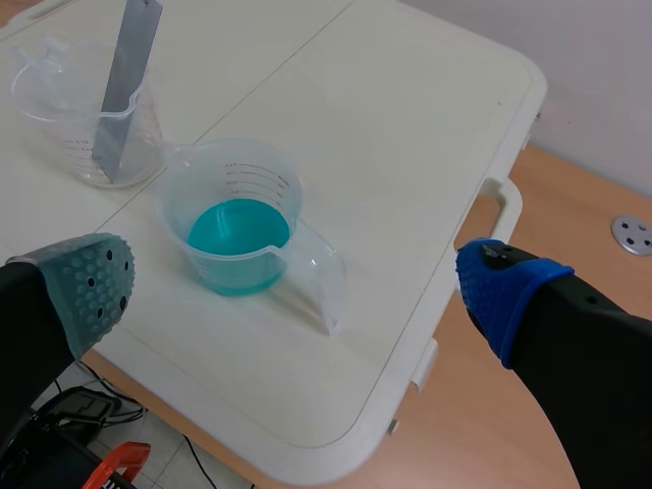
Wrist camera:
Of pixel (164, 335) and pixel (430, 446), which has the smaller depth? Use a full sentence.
Weighing pixel (164, 335) against pixel (430, 446) for camera distance, the nearer is pixel (164, 335).
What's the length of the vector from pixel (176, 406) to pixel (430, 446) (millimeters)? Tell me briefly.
Pixel (176, 406) and pixel (430, 446) sit about 289mm from each other.
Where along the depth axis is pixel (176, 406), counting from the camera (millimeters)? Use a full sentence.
The distance from the camera to pixel (176, 406) comes out to 276mm.
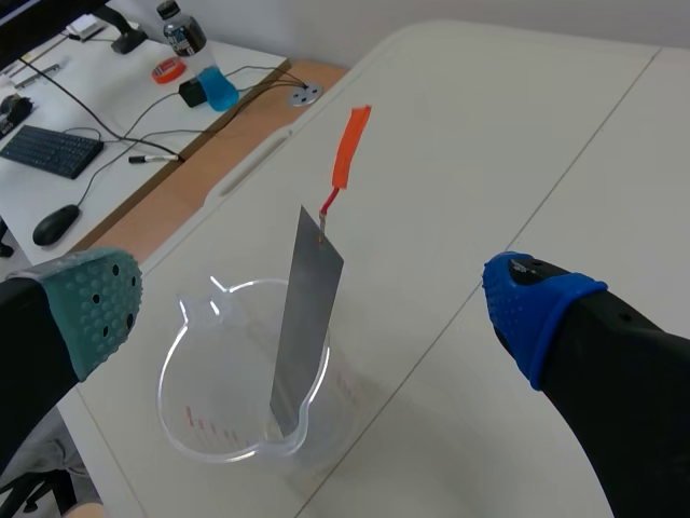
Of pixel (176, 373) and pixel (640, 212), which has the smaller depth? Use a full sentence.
Weighing pixel (176, 373) against pixel (640, 212) for camera distance, the nearer is pixel (176, 373).
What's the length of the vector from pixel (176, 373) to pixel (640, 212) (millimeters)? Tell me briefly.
Pixel (176, 373) and pixel (640, 212) sit about 311mm from each other.
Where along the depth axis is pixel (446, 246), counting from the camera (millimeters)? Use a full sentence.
The distance from the camera to pixel (446, 246) comes out to 313mm.
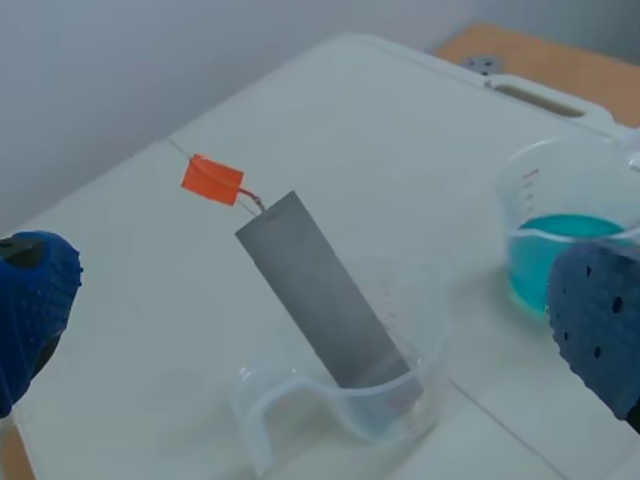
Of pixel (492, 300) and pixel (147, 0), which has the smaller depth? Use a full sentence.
Weighing pixel (492, 300) against pixel (147, 0) for camera distance, the nearer is pixel (492, 300).
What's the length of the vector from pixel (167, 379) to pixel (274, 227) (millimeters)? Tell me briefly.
Pixel (167, 379) and pixel (274, 227) sit about 159mm from each other.
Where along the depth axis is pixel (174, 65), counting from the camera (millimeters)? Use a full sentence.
The distance from the camera to pixel (174, 65) comes out to 788mm.
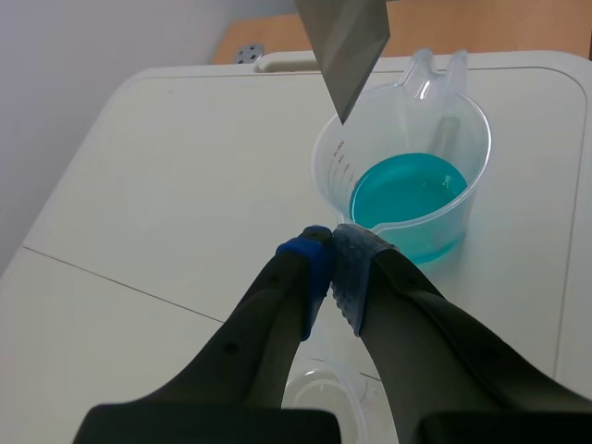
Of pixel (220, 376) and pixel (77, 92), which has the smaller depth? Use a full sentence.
Weighing pixel (220, 376) against pixel (77, 92) for camera distance, the nearer is pixel (220, 376).
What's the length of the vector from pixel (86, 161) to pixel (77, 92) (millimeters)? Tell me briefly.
Pixel (86, 161) and pixel (77, 92) sit about 187mm from each other.
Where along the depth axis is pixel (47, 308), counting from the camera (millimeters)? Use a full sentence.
The distance from the camera to pixel (47, 308) comes out to 375mm.
